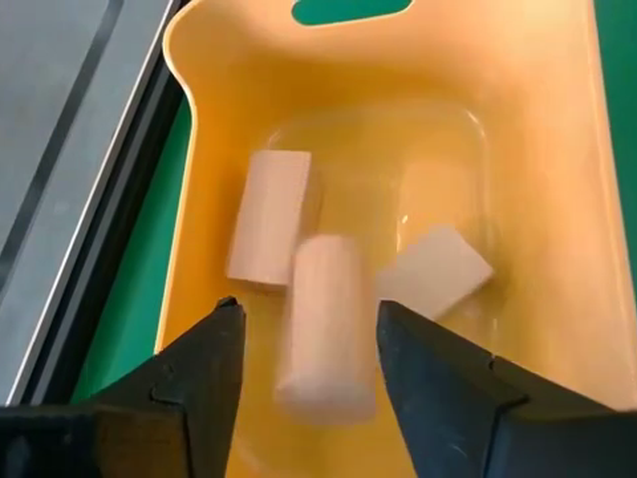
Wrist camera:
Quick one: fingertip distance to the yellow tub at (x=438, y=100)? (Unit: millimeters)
153
